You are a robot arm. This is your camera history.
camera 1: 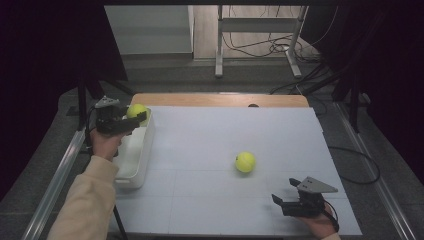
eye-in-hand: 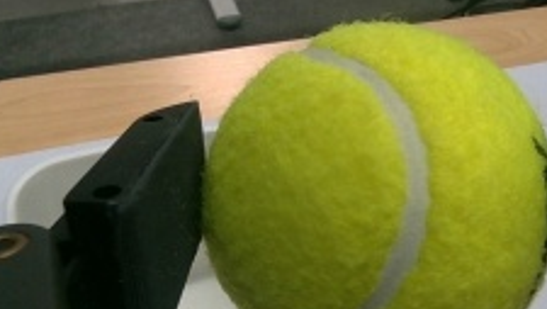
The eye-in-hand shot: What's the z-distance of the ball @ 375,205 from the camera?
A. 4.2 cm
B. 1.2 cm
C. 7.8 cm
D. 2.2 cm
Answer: C
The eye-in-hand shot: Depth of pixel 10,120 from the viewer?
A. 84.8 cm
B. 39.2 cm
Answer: B
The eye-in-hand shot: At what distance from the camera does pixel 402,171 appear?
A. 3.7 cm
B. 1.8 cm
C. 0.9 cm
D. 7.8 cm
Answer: D
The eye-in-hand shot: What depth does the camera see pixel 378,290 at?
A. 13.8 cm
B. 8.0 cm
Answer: B
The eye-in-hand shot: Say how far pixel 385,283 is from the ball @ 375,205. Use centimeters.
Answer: 1.2 cm.
